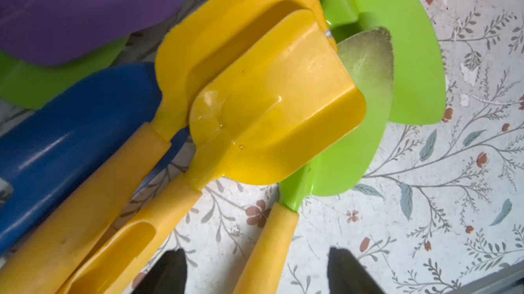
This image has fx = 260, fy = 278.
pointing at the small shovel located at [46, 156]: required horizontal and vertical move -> 94 millimeters left, 18 millimeters up.
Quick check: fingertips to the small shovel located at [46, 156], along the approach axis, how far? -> 36 millimeters.
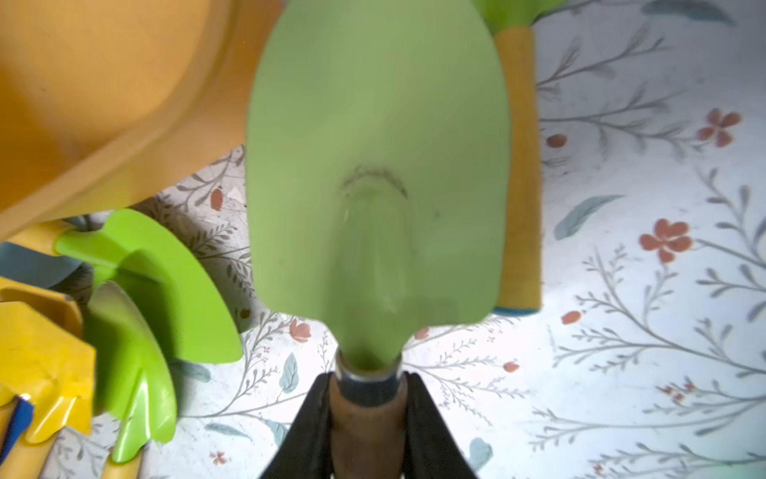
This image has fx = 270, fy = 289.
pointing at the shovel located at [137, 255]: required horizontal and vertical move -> 134 millimeters left, 10 millimeters up.
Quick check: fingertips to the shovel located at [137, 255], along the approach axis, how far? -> 68 millimeters.
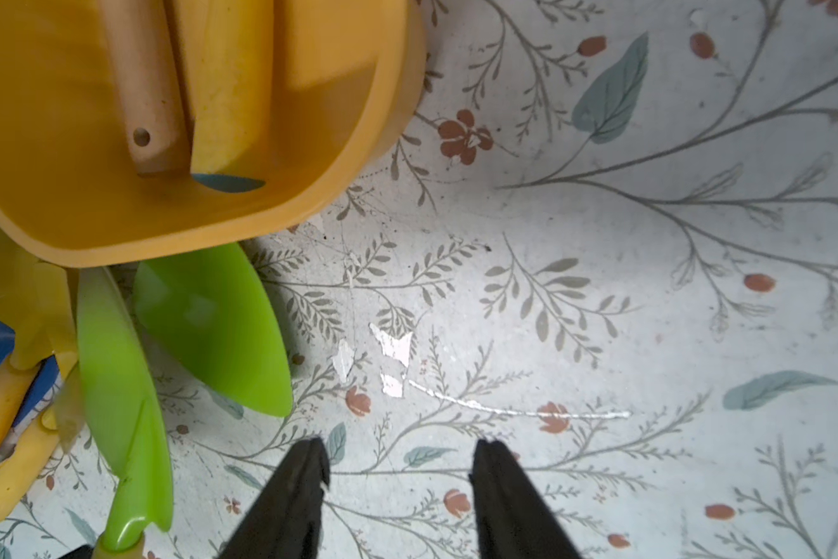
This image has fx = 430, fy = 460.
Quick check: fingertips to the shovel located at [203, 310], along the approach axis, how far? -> 100 millimeters.
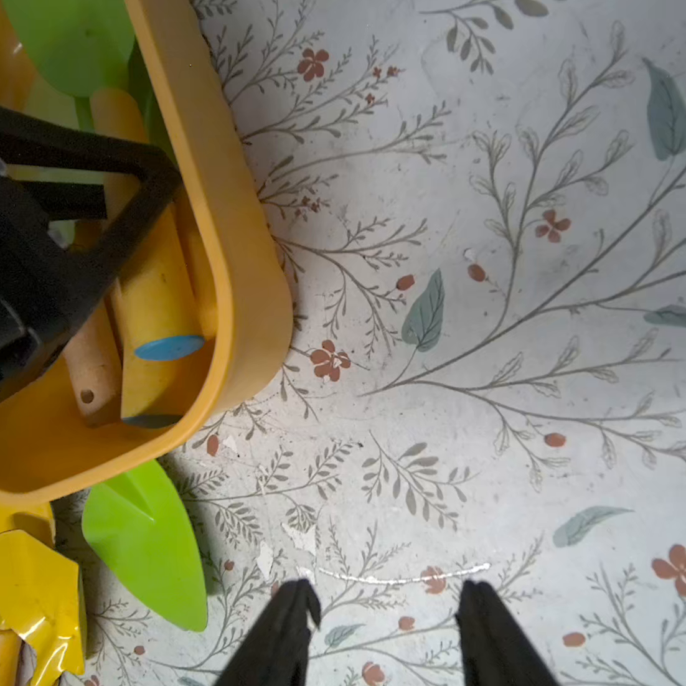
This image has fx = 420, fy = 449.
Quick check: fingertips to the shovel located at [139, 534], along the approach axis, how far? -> 109 millimeters.
